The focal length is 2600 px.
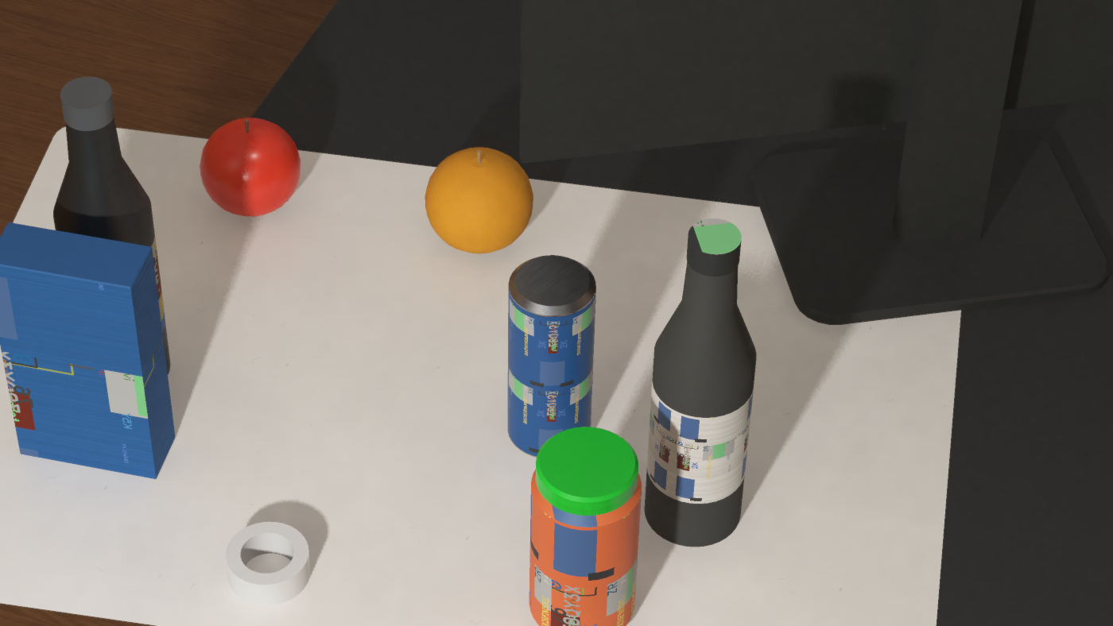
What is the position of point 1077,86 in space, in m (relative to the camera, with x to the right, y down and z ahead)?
(0.348, -0.152, 1.739)

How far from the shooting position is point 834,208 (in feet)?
5.93

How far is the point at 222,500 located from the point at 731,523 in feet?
1.03

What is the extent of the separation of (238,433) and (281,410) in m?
0.03

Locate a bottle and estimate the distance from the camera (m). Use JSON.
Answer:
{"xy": [701, 398], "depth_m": 1.506}

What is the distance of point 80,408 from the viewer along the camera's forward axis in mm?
1598

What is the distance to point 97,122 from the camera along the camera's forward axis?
1.54 metres

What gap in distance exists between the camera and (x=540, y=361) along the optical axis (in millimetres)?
1583

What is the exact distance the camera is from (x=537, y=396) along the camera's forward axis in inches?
63.19

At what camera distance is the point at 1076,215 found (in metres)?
1.81

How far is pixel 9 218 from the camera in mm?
2711

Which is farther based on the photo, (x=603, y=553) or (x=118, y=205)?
(x=118, y=205)

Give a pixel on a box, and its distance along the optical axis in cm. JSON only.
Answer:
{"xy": [84, 350], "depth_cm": 156.1}

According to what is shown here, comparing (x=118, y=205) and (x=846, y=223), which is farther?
(x=846, y=223)

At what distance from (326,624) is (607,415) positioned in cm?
24.4

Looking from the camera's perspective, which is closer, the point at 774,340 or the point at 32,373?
the point at 32,373

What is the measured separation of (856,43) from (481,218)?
274 millimetres

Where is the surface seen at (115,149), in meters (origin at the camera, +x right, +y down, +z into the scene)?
(-0.264, -0.098, 1.563)

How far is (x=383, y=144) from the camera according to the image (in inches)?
73.45
